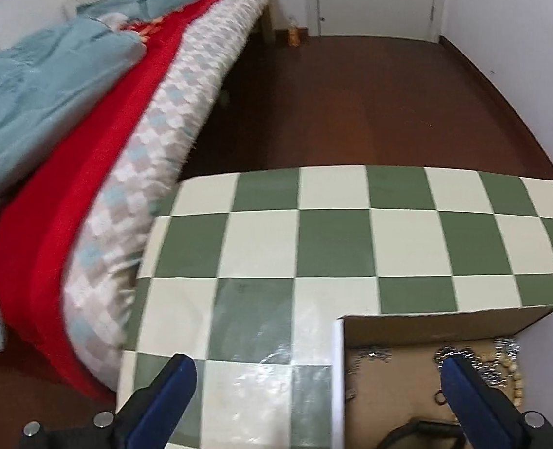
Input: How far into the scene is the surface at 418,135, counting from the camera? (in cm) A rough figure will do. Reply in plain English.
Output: Looks like 104 cm.
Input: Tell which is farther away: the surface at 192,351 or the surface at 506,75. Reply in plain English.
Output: The surface at 506,75, by depth.
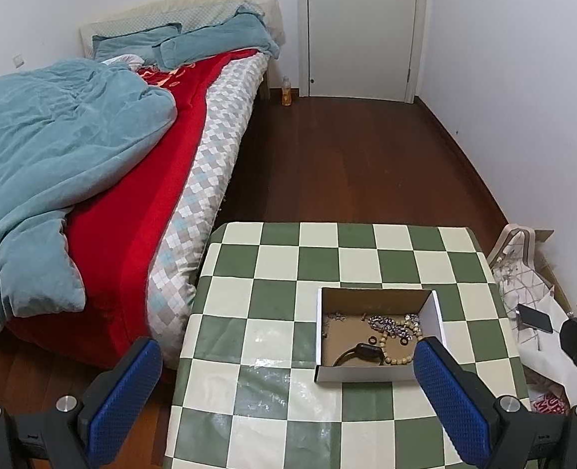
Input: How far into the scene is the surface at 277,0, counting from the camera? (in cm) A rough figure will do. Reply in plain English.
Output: Looks like 170 cm.
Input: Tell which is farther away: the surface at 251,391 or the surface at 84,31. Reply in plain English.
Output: The surface at 84,31, by depth.
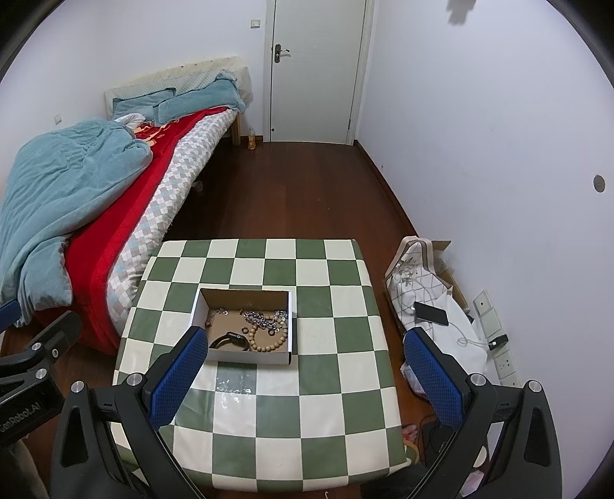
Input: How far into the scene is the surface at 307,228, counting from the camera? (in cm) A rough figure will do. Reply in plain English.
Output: Looks like 134 cm.
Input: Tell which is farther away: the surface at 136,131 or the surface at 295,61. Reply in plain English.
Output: The surface at 295,61, by depth.
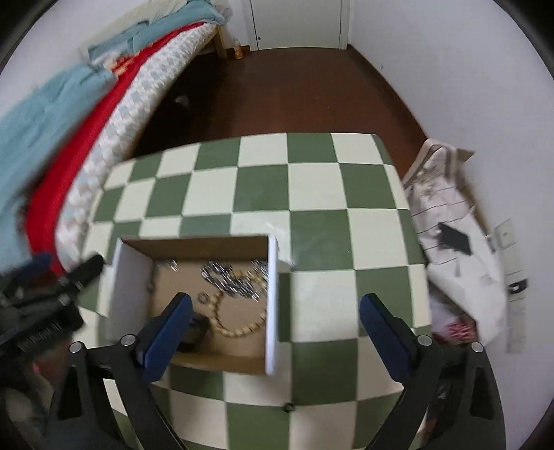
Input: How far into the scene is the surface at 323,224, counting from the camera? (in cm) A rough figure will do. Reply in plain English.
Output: Looks like 26 cm.
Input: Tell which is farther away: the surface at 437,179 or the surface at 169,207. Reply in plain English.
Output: The surface at 437,179, by depth.
